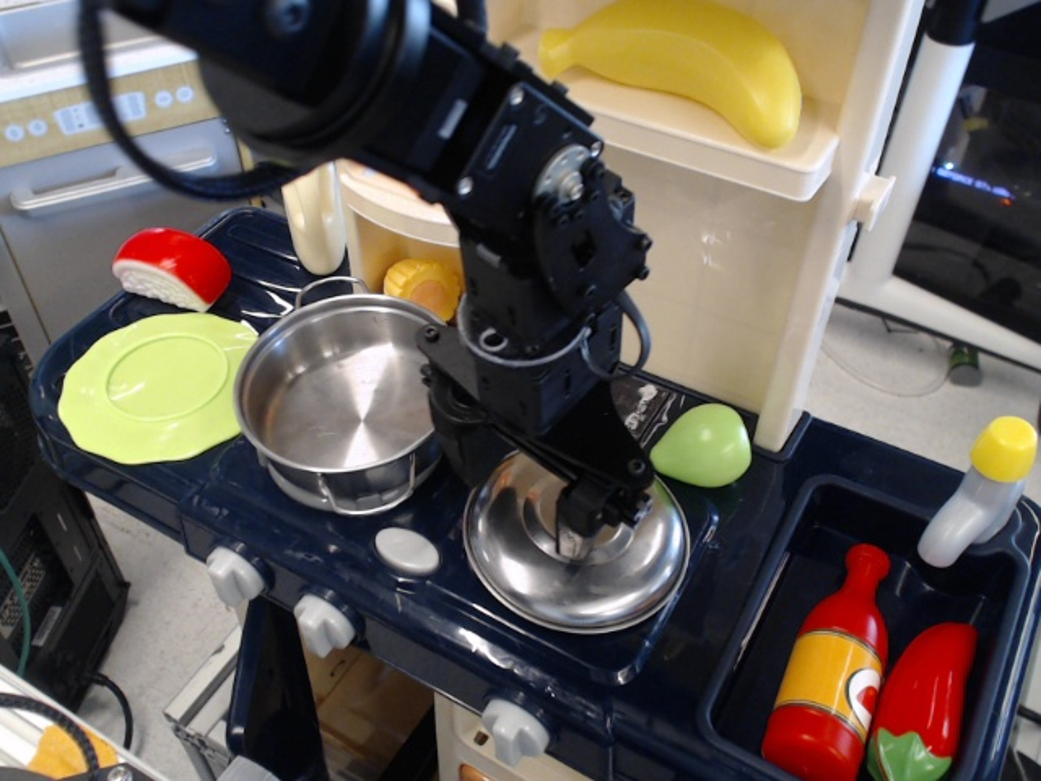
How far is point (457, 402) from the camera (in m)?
0.360
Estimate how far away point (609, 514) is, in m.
0.343
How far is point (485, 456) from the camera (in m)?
0.399
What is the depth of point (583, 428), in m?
0.330
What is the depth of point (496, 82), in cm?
20.8
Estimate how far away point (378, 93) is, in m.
0.170
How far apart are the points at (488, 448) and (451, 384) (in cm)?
4.6
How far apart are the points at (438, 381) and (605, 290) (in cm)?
9.8
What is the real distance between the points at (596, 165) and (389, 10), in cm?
8.2
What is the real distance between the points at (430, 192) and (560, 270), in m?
0.060
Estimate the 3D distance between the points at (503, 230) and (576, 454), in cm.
10.9
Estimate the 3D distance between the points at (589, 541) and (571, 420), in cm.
4.6
